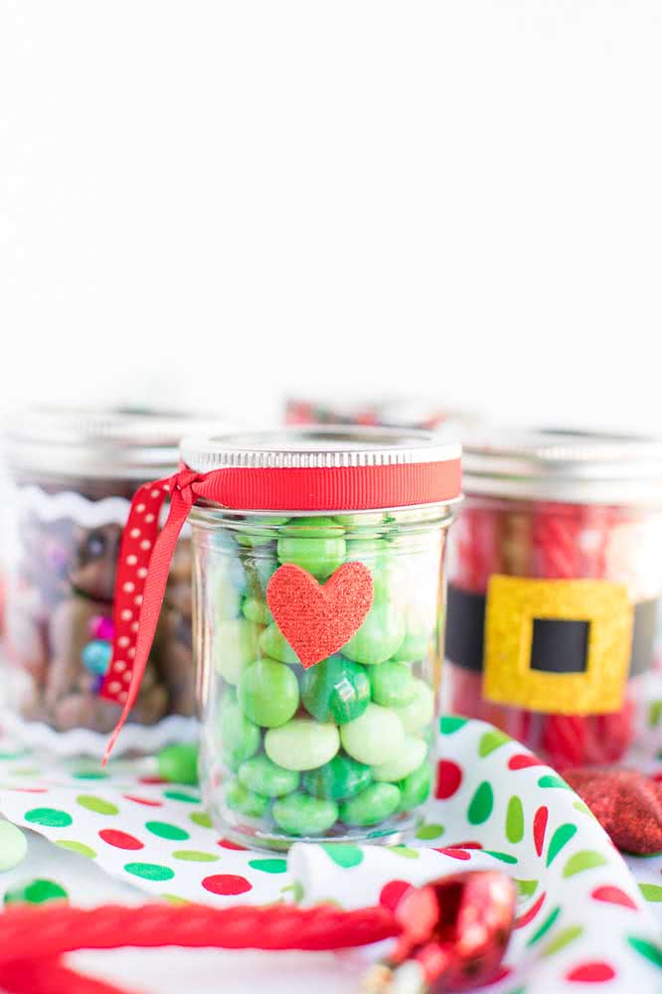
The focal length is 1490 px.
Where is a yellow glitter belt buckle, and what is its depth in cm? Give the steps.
Position in the image: (545, 639)
Opposite edges: (485, 635), (630, 653)
Apparent size = √((630 − 485)² + (653 − 635)²) = 146 px
Physical size ≈ 4.3 cm
Distance = focal length × physical size ÷ apparent size = 1490 × 4.3 ÷ 146 = 43.9 cm
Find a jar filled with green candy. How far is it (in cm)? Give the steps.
Position in the image: (318, 627)
Opposite edges: (312, 839), (330, 427)
Apparent size = √((330 − 312)² + (839 − 427)²) = 412 px
Physical size ≈ 10.5 cm
Distance = focal length × physical size ÷ apparent size = 1490 × 10.5 ÷ 412 = 38.0 cm
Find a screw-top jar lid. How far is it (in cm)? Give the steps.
Position in the image: (330, 467)
Opposite edges: (185, 463), (459, 471)
Apparent size = √((459 − 185)² + (471 − 463)²) = 274 px
Physical size ≈ 6.9 cm
Distance = focal length × physical size ÷ apparent size = 1490 × 6.9 ÷ 274 = 37.5 cm
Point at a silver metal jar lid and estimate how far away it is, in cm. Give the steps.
Position in the image: (317, 448)
Opposite edges: (180, 450), (460, 446)
Apparent size = √((460 − 180)² + (450 − 446)²) = 280 px
Physical size ≈ 7.2 cm
Distance = focal length × physical size ÷ apparent size = 1490 × 7.2 ÷ 280 = 38.3 cm
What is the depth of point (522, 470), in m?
0.437
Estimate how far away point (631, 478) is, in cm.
43.6
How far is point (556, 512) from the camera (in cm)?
43.8
